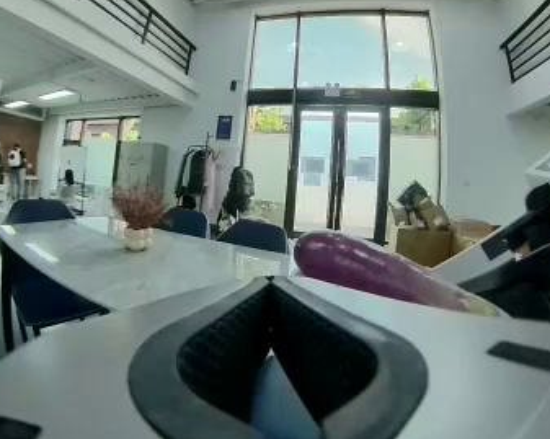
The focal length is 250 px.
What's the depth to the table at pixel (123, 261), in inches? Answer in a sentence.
The depth of the table at pixel (123, 261) is 29.2in.

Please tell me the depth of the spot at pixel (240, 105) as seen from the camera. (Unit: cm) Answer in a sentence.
The distance between the lens and the spot at pixel (240, 105) is 408.1cm.

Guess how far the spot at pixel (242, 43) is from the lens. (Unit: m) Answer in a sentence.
From the lens, the spot at pixel (242, 43) is about 3.920m away.

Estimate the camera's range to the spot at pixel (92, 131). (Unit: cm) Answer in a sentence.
Measured from the camera, the spot at pixel (92, 131) is 499.2cm away.

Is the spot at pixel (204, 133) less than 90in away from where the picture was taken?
No

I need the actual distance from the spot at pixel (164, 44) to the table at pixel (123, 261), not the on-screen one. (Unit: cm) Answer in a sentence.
distance from the spot at pixel (164, 44) to the table at pixel (123, 261) is roughly 435.6cm

